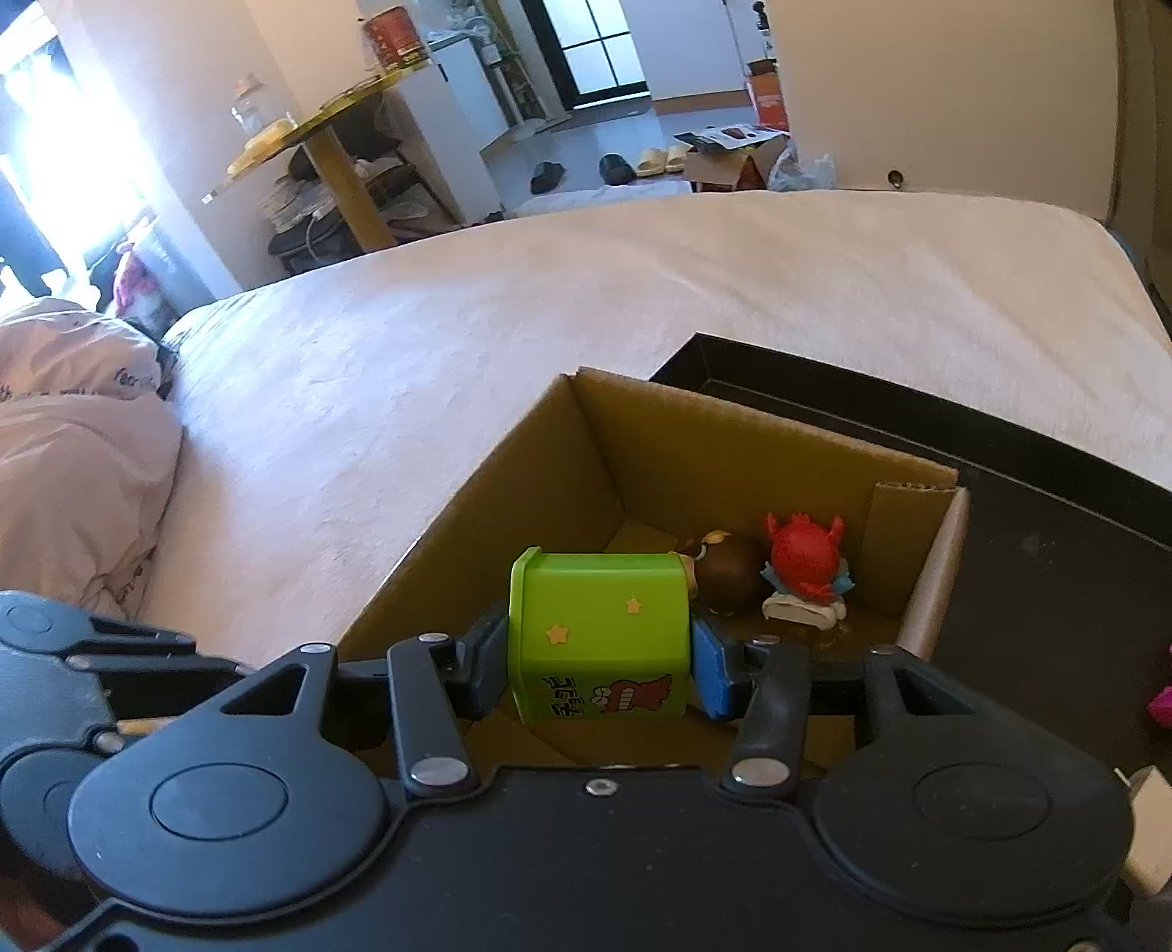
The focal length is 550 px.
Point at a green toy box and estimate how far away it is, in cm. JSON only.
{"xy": [598, 630], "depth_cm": 11.6}
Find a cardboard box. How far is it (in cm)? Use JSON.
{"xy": [455, 528], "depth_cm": 17.0}
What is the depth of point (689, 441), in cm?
18.1
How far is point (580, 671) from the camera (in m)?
0.113
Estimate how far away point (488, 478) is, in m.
0.176
